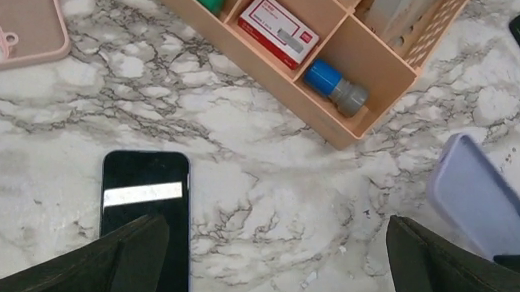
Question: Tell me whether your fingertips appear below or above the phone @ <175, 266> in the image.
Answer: Above

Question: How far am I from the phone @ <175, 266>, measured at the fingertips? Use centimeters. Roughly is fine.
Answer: Approx. 21 centimeters

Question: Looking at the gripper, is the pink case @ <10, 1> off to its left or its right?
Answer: Left

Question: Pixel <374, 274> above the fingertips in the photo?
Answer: No

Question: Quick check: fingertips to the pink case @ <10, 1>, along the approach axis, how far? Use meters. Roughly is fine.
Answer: Approx. 0.25 meters

